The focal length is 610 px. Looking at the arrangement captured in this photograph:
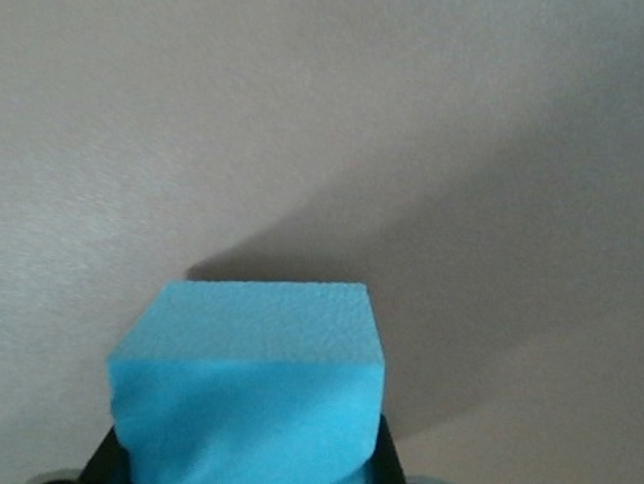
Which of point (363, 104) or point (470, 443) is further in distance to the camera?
point (470, 443)

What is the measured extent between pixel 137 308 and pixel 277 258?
0.048 m

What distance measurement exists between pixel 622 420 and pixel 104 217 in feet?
0.570

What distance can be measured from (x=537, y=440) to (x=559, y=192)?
0.080m

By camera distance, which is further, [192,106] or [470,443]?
[470,443]

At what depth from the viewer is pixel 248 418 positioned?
0.129 meters

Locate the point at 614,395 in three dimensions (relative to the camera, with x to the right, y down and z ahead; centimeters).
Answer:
(9.1, 4.8, 19.4)

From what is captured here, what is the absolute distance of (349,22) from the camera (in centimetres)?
17.1

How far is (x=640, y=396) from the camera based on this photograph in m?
0.194

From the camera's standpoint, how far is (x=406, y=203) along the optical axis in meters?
0.182

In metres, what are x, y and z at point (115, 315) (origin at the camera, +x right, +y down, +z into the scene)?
(-0.066, 0.023, 0.192)

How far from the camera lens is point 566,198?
0.181 meters

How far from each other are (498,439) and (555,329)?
0.132 ft

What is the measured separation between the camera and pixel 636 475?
20.0 cm

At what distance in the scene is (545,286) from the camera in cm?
18.7

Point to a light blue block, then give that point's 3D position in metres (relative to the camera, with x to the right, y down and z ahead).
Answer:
(252,439), at (-0.015, 0.042, 0.130)

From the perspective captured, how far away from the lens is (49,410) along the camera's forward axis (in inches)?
7.86

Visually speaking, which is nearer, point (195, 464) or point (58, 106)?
point (195, 464)
